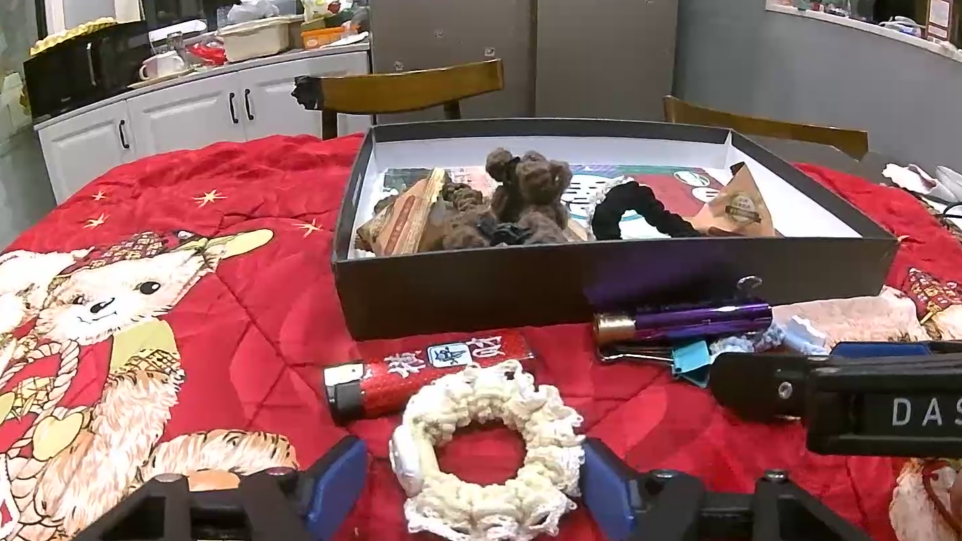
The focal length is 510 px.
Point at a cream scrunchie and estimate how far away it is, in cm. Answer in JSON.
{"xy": [474, 516], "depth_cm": 13.5}
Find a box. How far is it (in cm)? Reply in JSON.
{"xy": [833, 252], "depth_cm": 22.1}
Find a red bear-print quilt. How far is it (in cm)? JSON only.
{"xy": [164, 324], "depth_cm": 23.3}
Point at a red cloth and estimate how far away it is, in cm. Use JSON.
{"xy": [258, 328], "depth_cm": 23.4}
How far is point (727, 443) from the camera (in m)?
0.173
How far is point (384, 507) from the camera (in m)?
0.154
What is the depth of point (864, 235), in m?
0.258
